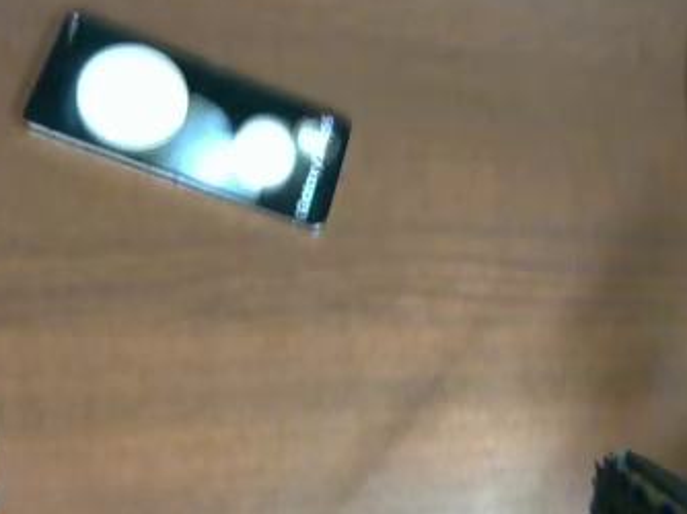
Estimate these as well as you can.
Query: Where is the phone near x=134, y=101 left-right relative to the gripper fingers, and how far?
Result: Left by 8.8 centimeters.
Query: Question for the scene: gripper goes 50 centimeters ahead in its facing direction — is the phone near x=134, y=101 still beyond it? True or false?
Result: False.
